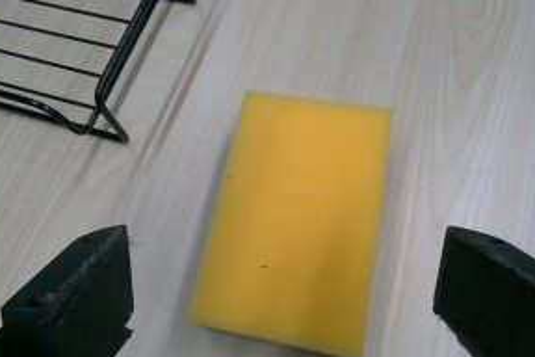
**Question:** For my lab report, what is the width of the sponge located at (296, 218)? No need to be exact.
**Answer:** 7 cm

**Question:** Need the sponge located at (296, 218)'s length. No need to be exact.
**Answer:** 11 cm

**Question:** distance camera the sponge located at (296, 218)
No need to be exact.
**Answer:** 17 cm

